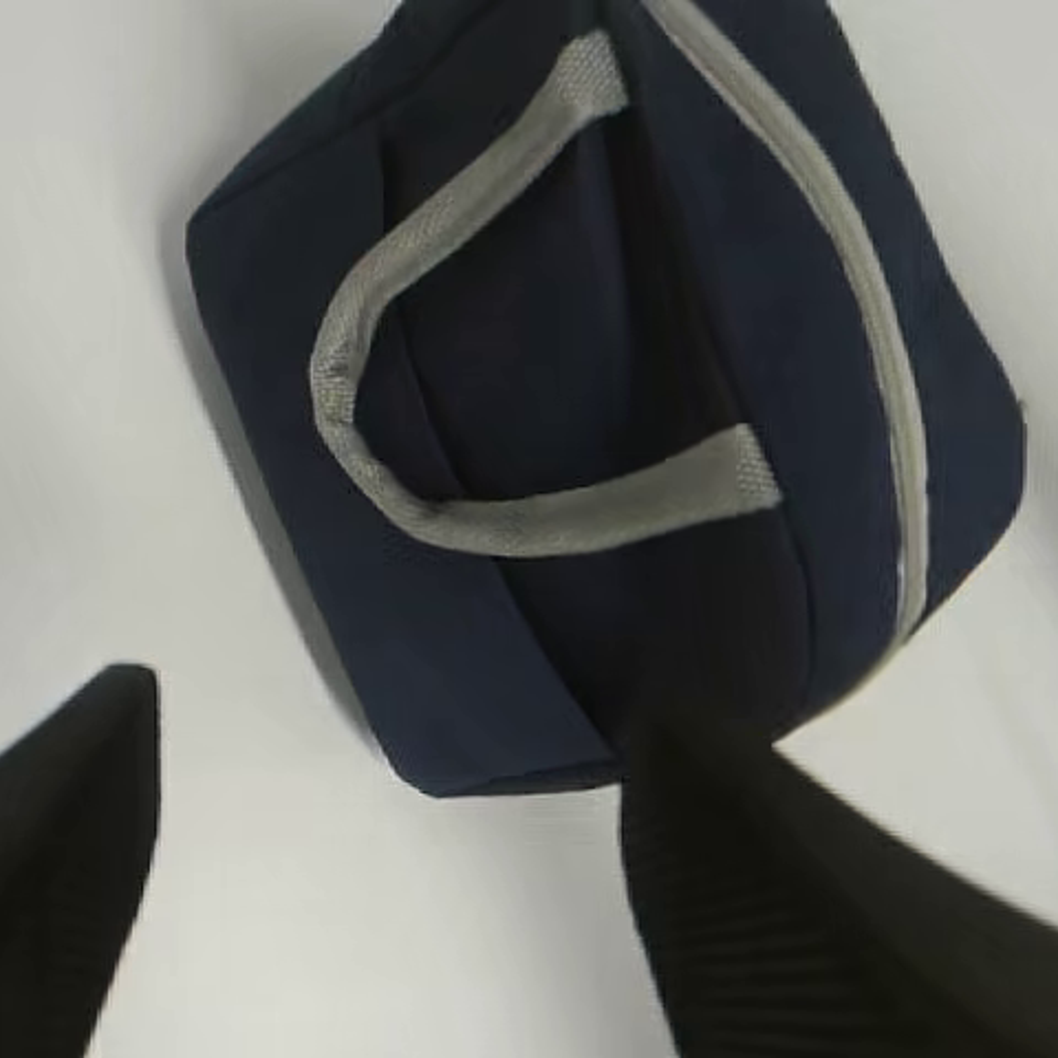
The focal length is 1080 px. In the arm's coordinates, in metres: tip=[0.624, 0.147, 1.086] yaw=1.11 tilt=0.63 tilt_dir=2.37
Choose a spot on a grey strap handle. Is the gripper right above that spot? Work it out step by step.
Grey strap handle: at (719, 479)
Spot straight below the gripper: (216, 751)
Error right in the picture ≈ 0.089 m
Error up in the picture ≈ 0.060 m
Picture right, in the arm's axes = (cos(yaw), sin(yaw)) = (cos(1.11), sin(1.11)) = (0.445, 0.896)
Picture up, in the arm's axes = (-sin(yaw), cos(yaw)) = (-0.896, 0.445)
Move = error right × picture right + error up × picture up = 0.089 × (0.445, 0.896) + 0.060 × (-0.896, 0.445) = (-0.014, 0.106) m
Goal = tip + move = (0.624, 0.147) + (-0.014, 0.106) = (0.610, 0.253) m
Distance to move = √((-0.014)² + 0.106²) = 0.107 m
Lined up (within 0.02 m)? 0.107 ≥ 0.02, so no
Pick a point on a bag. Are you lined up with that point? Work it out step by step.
Bag: at (627, 402)
Spot straight below the gripper: (216, 751)
Error right in the picture ≈ 0.075 m
Error up in the picture ≈ 0.080 m
Picture right, in the arm's axes = (cos(yaw), sin(yaw)) = (cos(1.11), sin(1.11)) = (0.445, 0.896)
Picture up, in the arm's axes = (-sin(yaw), cos(yaw)) = (-0.896, 0.445)
Move = error right × picture right + error up × picture up = 0.075 × (0.445, 0.896) + 0.080 × (-0.896, 0.445) = (-0.038, 0.103) m
Goal = tip + move = (0.624, 0.147) + (-0.038, 0.103) = (0.586, 0.250) m
Distance to move = √((-0.038)² + 0.103²) = 0.110 m
Lined up (within 0.02 m)? 0.110 ≥ 0.02, so no
